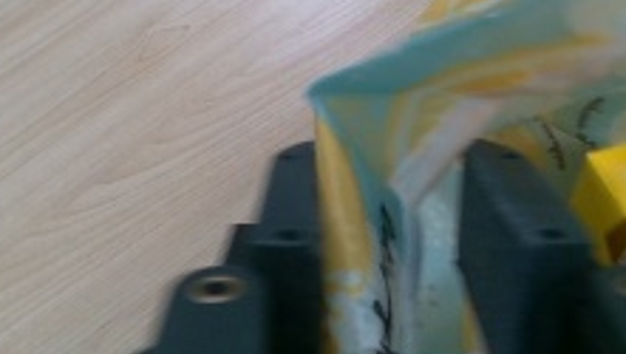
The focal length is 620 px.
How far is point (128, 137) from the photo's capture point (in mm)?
287

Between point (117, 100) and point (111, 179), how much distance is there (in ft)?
0.153

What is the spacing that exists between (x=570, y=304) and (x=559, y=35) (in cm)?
5.3

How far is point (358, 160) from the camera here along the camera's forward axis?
0.318 feet

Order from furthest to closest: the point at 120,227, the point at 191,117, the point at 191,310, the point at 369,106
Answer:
1. the point at 191,117
2. the point at 120,227
3. the point at 369,106
4. the point at 191,310

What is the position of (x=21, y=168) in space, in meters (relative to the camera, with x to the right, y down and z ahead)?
(-0.135, -0.004, 0.288)

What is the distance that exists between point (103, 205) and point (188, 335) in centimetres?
22.1

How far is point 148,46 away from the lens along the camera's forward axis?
31.7 centimetres

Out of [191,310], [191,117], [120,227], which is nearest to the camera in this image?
[191,310]

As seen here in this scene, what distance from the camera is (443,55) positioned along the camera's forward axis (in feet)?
0.330

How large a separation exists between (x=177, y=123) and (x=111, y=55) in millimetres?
65

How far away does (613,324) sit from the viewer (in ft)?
0.208

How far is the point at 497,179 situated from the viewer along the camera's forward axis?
9.1 cm

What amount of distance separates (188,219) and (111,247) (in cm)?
3.3

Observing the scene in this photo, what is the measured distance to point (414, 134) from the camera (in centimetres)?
10.6

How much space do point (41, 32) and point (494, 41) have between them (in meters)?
0.300

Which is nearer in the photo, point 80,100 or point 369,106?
point 369,106

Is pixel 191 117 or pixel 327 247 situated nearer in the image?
pixel 327 247

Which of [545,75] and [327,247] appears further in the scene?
[545,75]

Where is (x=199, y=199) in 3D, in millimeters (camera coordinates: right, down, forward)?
(-48, 9, 263)

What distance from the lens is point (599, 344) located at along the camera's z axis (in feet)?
0.216

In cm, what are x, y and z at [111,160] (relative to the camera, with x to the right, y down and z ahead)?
(-9.1, -0.8, 28.2)

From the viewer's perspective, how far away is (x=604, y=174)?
0.121m
